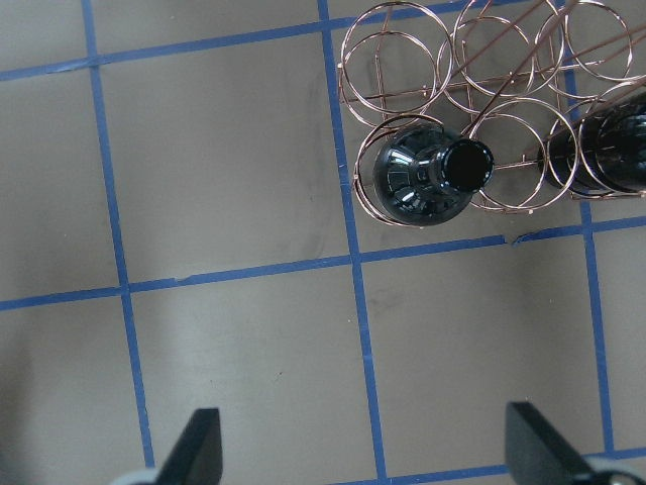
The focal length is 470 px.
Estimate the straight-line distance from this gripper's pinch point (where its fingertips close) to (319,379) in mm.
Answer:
341

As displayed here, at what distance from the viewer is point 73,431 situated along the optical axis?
1.639 ft

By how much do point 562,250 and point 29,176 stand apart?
1.831 feet

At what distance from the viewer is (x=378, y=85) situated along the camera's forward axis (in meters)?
0.47

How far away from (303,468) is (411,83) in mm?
416

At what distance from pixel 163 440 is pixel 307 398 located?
0.16 m

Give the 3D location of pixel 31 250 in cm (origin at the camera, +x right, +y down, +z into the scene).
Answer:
(-31.4, 1.1, 49.2)

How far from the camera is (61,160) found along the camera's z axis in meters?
0.49

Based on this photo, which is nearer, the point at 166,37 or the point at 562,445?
the point at 562,445

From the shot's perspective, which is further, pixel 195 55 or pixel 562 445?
pixel 195 55

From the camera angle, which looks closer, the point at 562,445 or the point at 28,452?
the point at 562,445

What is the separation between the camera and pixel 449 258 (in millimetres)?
479

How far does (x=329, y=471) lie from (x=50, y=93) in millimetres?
492

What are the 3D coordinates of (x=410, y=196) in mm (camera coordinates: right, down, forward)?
(53, -28, 305)

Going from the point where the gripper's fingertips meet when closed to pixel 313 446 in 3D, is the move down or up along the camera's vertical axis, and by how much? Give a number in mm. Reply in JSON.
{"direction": "down", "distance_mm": 158}

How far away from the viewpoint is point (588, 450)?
483mm

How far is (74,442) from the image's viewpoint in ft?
1.64

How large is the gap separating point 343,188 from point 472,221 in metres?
0.14

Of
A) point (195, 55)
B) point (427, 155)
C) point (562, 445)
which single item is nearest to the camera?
point (562, 445)

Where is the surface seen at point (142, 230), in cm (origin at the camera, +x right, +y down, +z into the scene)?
(-19.5, -0.9, 48.7)

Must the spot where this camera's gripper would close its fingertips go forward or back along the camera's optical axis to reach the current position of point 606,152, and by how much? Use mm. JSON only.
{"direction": "forward", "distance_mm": 183}

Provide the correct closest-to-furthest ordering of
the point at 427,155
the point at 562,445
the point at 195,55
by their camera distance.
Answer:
the point at 562,445, the point at 427,155, the point at 195,55

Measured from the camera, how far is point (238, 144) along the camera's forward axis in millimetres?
480

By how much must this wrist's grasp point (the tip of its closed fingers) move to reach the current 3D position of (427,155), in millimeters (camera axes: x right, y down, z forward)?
(49, -111, 123)

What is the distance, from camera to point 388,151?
1.052ft

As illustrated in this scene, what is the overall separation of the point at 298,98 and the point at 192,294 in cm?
23.1

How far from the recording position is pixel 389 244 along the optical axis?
0.48m
